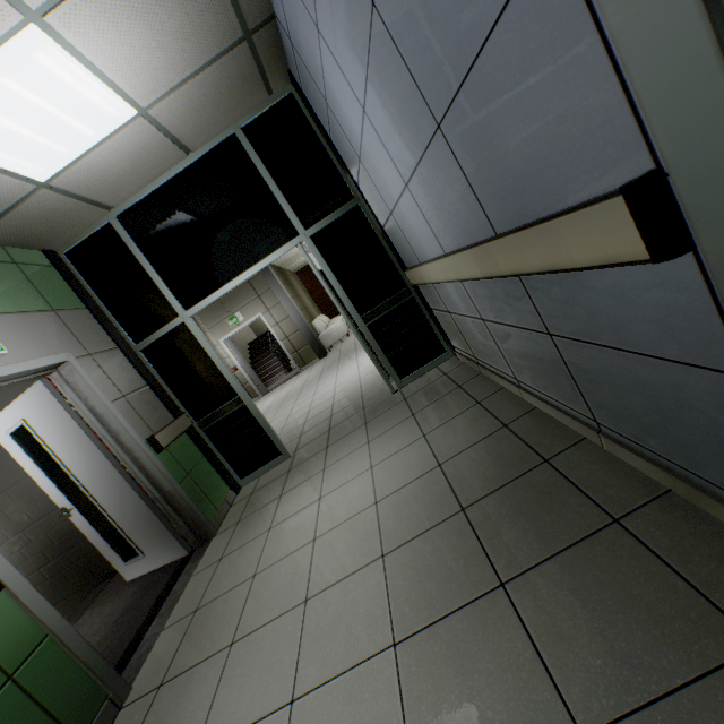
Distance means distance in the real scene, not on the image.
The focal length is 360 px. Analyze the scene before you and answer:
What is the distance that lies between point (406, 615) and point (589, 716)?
0.73m

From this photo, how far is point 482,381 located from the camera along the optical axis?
124 inches

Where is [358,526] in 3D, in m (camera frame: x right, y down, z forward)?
(-0.03, 1.06, 2.32)

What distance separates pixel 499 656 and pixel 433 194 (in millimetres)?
1988

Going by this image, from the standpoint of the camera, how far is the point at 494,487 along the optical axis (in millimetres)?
1927

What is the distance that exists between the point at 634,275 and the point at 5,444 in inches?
195

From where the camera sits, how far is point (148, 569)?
145 inches

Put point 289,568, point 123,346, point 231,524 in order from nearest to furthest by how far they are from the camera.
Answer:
1. point 289,568
2. point 231,524
3. point 123,346

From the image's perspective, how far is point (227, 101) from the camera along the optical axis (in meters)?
3.29

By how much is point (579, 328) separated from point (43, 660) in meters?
3.08

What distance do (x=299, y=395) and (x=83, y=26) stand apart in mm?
6341

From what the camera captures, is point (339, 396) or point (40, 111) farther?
point (339, 396)

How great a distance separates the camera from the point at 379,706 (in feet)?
4.23

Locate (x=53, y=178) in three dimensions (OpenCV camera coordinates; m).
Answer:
(-2.48, -1.48, 2.92)

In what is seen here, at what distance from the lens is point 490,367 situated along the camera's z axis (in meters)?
2.97

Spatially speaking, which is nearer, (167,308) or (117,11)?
(117,11)

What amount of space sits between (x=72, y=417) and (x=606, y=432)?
3995 millimetres

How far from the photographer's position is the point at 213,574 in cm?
289

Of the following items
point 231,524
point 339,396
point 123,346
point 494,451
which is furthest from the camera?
point 339,396

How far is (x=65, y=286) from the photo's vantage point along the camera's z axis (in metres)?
3.69

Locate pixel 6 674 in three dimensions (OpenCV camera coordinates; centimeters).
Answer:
(-174, 153, 177)

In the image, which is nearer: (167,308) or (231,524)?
(231,524)

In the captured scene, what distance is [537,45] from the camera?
2.65 ft
